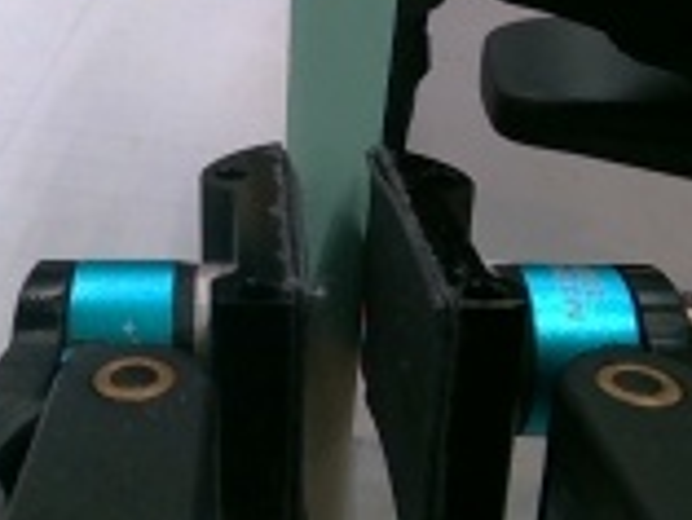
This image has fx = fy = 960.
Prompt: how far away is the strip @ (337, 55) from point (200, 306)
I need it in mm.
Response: 33 mm

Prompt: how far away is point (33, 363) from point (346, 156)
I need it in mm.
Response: 40 mm

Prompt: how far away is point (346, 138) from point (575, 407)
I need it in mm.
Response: 39 mm

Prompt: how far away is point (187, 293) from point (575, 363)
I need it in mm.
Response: 31 mm

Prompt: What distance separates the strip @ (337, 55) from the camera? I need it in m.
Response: 0.097 m

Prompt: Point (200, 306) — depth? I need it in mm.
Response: 78 mm

